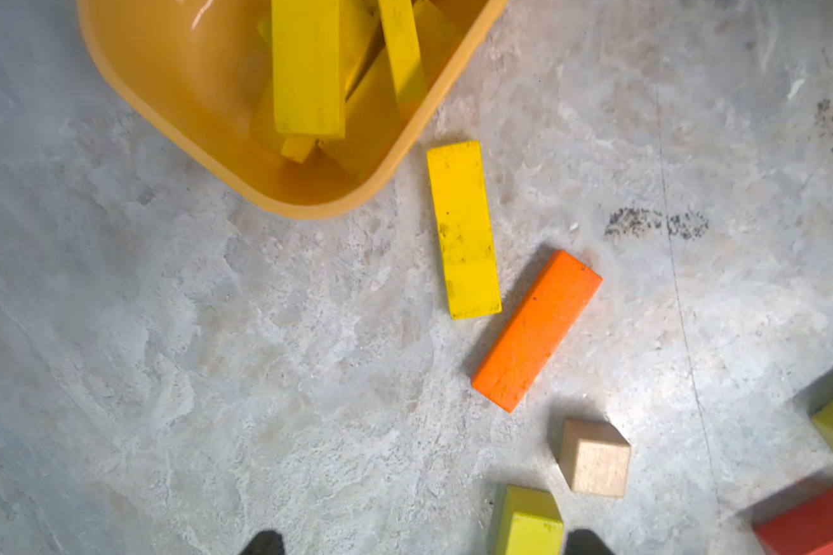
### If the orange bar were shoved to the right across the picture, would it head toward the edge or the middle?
the edge

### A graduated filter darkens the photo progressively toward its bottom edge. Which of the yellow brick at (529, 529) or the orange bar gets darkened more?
the yellow brick

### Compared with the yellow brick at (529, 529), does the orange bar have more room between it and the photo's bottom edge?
yes

